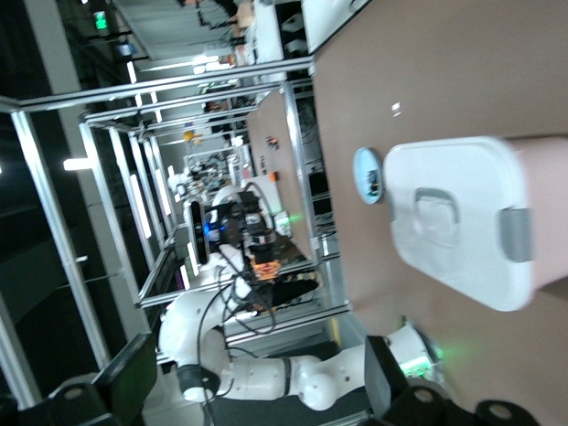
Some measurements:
> Is the spot at 531,202 nearer the camera than the spot at 494,341, or is it the reverse?
The spot at 531,202
> Is the spot at 551,268 nearer the camera than the spot at 412,367, or is it the reverse?
The spot at 551,268
> Is the spot at 238,271 nearer the camera than the spot at 383,403, or is it the reverse?
The spot at 383,403
